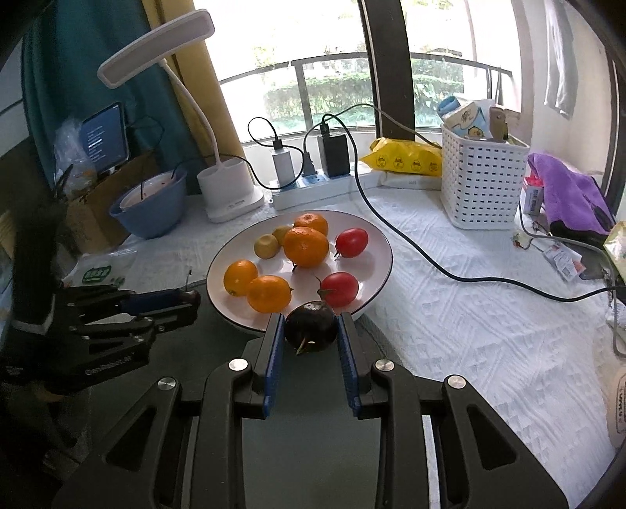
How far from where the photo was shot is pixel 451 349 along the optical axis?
15.3 centimetres

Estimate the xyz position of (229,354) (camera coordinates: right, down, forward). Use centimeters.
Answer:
(-6.7, 8.2, 18.3)

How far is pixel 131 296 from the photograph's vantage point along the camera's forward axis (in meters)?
0.164

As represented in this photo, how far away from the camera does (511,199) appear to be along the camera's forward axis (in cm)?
20.8

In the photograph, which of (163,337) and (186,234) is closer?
(163,337)

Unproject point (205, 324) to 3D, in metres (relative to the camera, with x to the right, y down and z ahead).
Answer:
(-0.101, 0.066, 0.211)

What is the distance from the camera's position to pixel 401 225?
281mm

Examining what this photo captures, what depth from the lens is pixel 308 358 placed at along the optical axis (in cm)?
17.2

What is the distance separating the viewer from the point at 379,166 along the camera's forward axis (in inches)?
13.96

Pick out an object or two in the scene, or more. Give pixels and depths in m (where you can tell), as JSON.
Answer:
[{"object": "purple cloth", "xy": [567, 192]}, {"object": "white plate", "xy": [382, 251], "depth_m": 0.222}, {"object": "white basket", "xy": [481, 184], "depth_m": 0.211}, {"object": "black cable", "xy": [447, 273]}]

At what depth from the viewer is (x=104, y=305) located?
148mm

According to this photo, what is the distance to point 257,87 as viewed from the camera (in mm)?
1528

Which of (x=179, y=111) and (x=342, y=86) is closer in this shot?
(x=179, y=111)

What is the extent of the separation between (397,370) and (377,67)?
45.1 centimetres

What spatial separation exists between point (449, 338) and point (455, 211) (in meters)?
0.166

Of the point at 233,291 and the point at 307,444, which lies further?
the point at 233,291

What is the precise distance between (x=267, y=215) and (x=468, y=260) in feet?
0.921

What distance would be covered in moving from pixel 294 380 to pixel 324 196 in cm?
28.0
